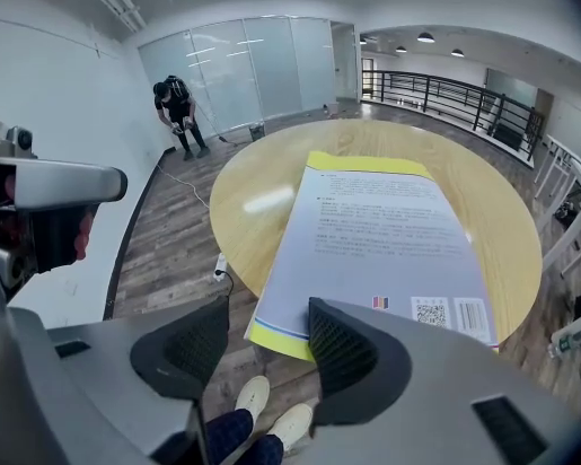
At what distance from the camera does the spot at (139, 236) appear?
A. 28cm B. 59cm C. 126cm
C. 126cm
What's the length of the vector from the spot at (307, 235) to the book at (381, 237)?
A. 7cm B. 30cm C. 3cm D. 14cm
A. 7cm
Depth order question: does the book at (381, 237) come after the spot at (319, 79) going away from the camera?
A. Yes B. No
B. No
The spot at (121, 259) is how far from the camera?
A. 105cm B. 178cm C. 62cm D. 303cm
A. 105cm
distance from camera to the spot at (388, 154)?
A. 45cm B. 29cm
B. 29cm
